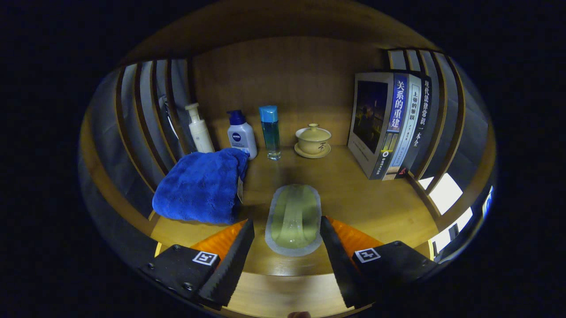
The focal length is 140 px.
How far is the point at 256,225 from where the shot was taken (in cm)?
20.4

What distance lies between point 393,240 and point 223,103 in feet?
1.711

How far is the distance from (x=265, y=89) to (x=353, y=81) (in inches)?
9.31

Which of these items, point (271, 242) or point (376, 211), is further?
point (376, 211)

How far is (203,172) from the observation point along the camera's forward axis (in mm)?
232

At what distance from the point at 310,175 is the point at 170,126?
352 mm

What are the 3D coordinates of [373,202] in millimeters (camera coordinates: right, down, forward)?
(161, 79, 222)

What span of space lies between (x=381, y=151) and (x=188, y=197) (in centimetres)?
34.5

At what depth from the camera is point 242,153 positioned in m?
0.294

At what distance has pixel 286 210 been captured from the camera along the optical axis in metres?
0.171

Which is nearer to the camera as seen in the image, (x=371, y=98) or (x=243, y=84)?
(x=371, y=98)

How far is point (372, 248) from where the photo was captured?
67 millimetres

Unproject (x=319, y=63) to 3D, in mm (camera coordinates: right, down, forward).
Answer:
(85, -291, 268)

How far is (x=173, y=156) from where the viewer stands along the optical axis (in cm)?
26.3

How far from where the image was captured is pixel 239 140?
1.105 feet

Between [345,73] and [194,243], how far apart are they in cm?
52.6

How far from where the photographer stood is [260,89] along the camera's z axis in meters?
0.325

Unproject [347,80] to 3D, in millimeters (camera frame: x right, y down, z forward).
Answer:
(159, -252, 290)

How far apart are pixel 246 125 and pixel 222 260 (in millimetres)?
320

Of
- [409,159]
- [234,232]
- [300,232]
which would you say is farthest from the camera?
[409,159]

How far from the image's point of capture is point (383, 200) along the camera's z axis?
0.724 feet

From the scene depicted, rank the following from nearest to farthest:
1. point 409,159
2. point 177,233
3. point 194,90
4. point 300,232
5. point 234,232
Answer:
1. point 234,232
2. point 300,232
3. point 177,233
4. point 409,159
5. point 194,90

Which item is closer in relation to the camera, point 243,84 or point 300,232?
point 300,232
